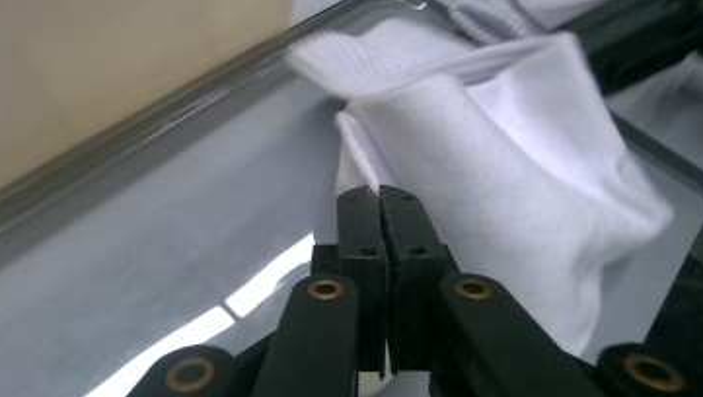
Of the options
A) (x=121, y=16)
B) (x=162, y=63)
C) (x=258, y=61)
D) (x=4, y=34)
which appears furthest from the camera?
(x=258, y=61)

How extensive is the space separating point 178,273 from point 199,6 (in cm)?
8.6

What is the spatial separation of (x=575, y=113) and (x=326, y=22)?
11.7 cm

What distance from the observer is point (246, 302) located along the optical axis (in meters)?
0.123

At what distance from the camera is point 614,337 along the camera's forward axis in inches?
5.25

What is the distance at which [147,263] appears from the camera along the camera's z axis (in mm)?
124

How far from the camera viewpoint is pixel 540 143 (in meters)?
0.119

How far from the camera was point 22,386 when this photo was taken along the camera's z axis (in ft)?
0.336

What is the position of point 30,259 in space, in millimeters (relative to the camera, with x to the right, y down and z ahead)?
(-94, 18, 118)

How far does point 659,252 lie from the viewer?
0.513ft

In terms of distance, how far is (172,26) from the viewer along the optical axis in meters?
0.131

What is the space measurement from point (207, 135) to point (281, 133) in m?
0.027

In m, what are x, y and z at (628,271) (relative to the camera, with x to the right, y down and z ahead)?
(0.096, 0.025, 0.150)

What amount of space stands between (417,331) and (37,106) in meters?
0.117

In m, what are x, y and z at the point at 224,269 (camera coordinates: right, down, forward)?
(-0.039, 0.022, 0.127)

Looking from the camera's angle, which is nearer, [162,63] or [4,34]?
[4,34]

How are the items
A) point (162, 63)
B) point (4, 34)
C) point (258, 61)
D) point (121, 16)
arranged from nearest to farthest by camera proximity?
1. point (4, 34)
2. point (121, 16)
3. point (162, 63)
4. point (258, 61)

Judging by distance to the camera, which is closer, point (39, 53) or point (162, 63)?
point (39, 53)

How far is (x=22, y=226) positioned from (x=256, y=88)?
0.092 m

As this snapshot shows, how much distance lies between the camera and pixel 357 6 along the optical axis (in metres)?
0.199

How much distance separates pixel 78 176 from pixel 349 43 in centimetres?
10.2

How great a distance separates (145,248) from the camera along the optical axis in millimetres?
126
